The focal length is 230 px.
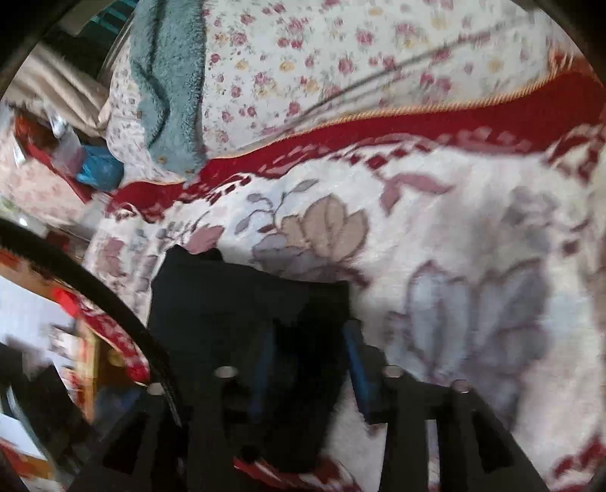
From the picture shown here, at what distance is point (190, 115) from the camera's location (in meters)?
0.38

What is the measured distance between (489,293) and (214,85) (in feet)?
1.79

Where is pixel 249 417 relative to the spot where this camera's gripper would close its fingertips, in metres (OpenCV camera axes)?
(-0.019, 0.012, -0.066)

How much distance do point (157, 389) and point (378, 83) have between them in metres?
0.39

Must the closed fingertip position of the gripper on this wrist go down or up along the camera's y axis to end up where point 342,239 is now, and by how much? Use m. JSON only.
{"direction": "up", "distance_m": 0.060}

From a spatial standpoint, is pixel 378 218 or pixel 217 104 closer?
pixel 378 218

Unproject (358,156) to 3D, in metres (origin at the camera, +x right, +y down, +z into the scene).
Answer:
(0.062, -0.129, 0.243)

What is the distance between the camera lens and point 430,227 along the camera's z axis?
161mm

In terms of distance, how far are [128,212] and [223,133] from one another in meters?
0.41

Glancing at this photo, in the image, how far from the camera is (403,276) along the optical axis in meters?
0.16

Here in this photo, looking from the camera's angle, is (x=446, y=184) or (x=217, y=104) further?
(x=217, y=104)

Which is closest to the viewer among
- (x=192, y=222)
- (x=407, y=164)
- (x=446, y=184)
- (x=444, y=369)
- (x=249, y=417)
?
(x=249, y=417)

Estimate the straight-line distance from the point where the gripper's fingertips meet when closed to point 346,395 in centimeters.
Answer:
5.8

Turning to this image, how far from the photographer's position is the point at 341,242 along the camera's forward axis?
0.19 meters

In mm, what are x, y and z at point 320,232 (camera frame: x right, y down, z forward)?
(14, -32, 206)

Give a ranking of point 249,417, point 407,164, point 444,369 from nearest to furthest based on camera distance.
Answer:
point 249,417, point 444,369, point 407,164

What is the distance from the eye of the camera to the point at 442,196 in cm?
16.7

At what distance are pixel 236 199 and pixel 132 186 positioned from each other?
1.886ft

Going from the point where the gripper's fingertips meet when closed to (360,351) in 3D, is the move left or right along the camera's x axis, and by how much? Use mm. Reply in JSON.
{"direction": "right", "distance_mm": 22}

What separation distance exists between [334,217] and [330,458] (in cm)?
20.0

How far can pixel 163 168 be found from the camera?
0.55 metres

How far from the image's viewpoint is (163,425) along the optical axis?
0.05 m

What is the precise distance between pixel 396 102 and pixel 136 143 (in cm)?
77.0

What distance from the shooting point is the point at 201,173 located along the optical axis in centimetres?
45.2

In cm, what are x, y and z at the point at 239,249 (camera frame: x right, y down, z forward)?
(-7.6, -2.1, 26.5)

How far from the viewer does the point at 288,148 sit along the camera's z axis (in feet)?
1.11

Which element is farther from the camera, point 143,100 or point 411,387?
point 143,100
